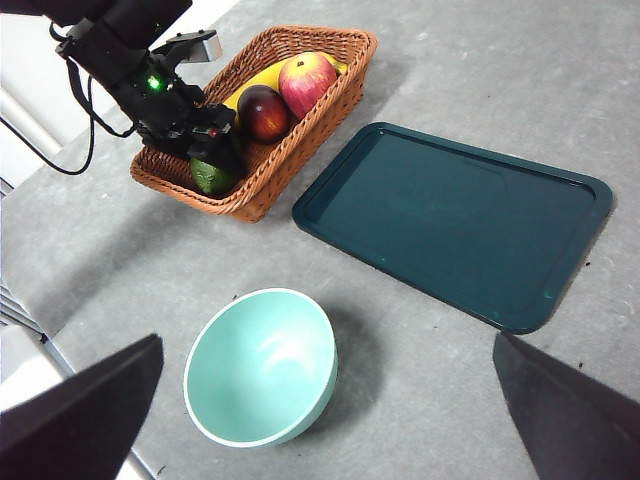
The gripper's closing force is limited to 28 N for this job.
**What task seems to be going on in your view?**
Picking an item out of the basket

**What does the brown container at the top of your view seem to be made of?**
Woven wicker or a wicker-like material

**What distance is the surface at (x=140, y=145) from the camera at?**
I'd say 67.3 cm.

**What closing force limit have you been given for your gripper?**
28 N

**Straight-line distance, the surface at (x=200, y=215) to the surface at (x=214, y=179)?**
They're about 6.1 cm apart.

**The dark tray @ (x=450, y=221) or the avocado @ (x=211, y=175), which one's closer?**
The dark tray sits closer.

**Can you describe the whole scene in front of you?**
I'm looking down at a grey, speckled surface holding a brown basket of fruit, a dark rectangular tray and an empty pale teal bowl. Another black robot gripper with a small green light is reaching into the basket. Two dark, blurry fingers of my own gripper show at the lower left and right edges.

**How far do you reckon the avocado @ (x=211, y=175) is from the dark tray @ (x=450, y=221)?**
About 25.7 cm apart.

